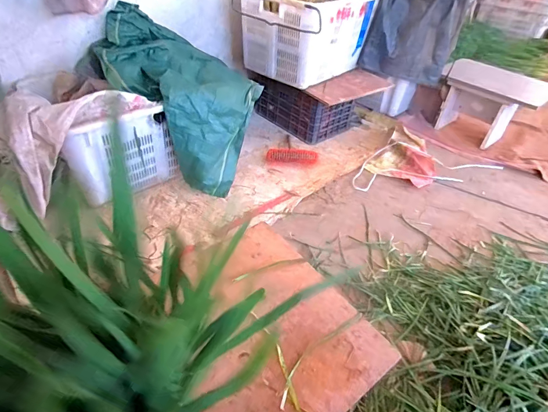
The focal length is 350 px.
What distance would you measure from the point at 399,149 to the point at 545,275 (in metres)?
0.730

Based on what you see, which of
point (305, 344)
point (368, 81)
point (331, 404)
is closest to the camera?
point (331, 404)

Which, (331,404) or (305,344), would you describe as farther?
(305,344)

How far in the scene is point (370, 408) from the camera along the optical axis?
0.800 meters

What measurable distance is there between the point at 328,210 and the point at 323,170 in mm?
224

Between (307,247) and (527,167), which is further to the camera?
(527,167)

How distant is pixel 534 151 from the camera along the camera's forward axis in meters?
1.613

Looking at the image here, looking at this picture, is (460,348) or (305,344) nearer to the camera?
(305,344)

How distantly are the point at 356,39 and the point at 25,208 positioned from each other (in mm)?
1443

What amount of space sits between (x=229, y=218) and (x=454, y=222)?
2.749 feet

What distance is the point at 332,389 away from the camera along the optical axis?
54.4 centimetres

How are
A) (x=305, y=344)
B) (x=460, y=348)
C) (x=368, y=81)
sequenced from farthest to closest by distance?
(x=368, y=81) → (x=460, y=348) → (x=305, y=344)

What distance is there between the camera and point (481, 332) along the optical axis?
0.883 meters

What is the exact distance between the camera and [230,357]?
0.567m

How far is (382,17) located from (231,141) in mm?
890

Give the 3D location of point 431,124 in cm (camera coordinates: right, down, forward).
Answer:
(85.4, -44.2, 188.5)

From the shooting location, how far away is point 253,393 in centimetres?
52.9

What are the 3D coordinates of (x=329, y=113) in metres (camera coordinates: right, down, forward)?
(0.257, -0.429, 1.601)

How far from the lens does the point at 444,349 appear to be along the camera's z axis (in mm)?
899

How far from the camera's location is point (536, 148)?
1635 millimetres

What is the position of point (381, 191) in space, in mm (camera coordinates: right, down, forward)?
(432, -59, 1403)

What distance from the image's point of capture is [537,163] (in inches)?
60.95

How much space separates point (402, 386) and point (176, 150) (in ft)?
3.250
